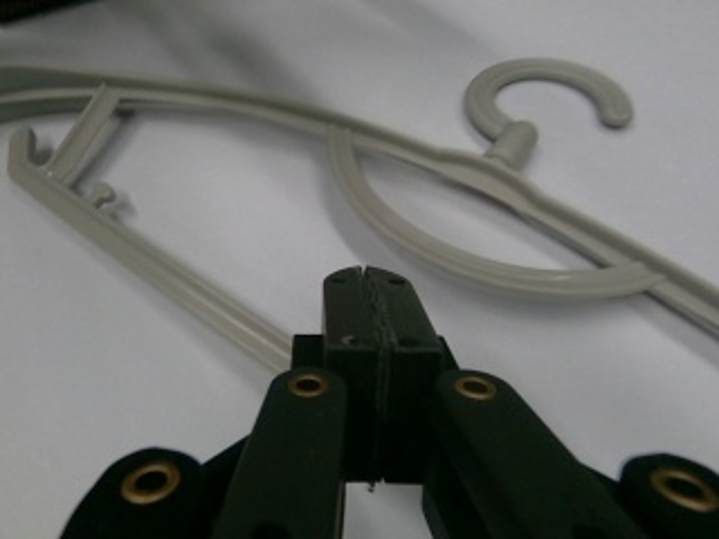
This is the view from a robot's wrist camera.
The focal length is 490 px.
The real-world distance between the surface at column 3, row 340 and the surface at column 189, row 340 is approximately 6.3 cm.
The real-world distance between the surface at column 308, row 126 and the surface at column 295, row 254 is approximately 6.3 cm.
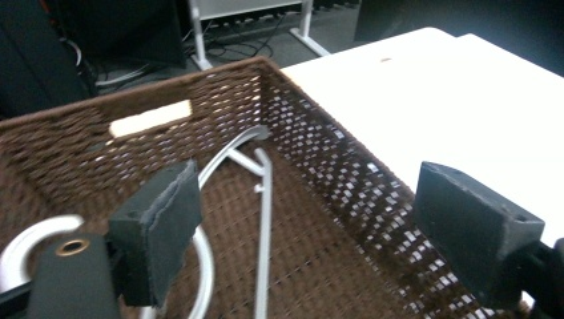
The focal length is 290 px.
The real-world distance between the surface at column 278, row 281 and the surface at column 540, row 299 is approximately 23.8 cm.
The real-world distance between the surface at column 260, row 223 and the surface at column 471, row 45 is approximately 64.7 cm.
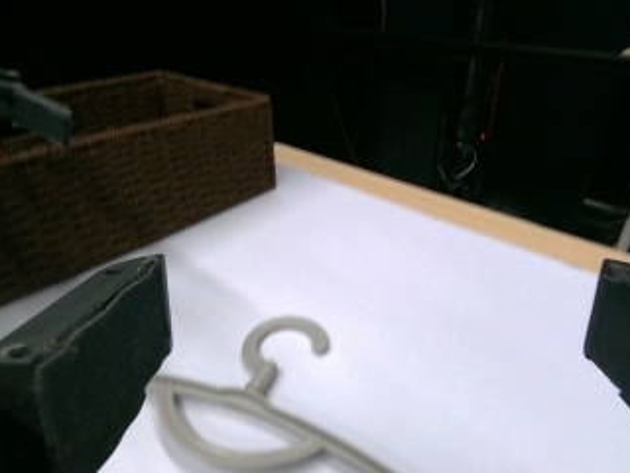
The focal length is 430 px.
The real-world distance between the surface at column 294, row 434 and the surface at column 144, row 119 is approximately 58.0 cm.
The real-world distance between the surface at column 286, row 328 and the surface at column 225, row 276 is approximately 9.8 cm.
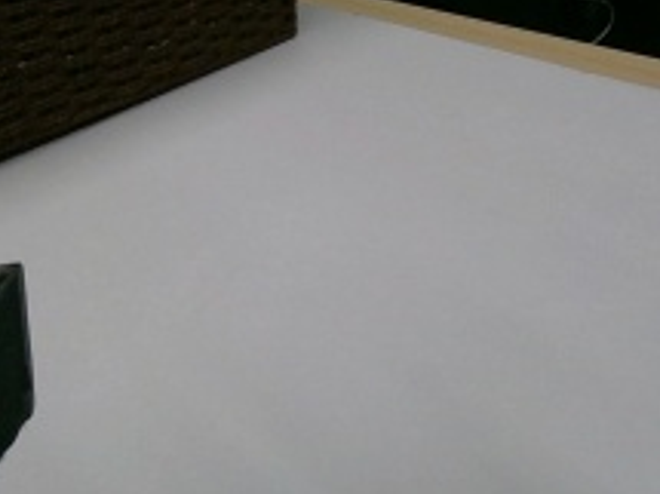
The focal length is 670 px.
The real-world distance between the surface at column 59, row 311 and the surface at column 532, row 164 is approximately 25.1 cm.
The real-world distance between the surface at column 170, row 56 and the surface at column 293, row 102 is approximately 9.1 cm.
